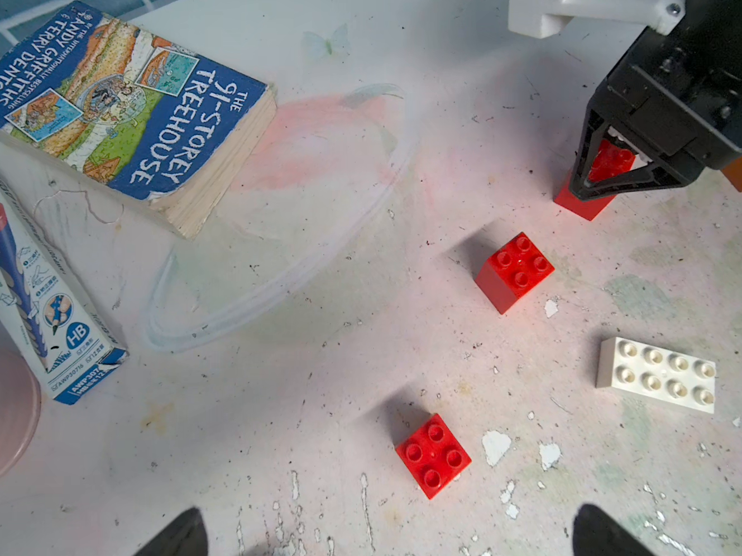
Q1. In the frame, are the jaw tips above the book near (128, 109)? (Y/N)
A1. N

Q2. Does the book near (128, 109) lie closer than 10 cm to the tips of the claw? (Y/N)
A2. N

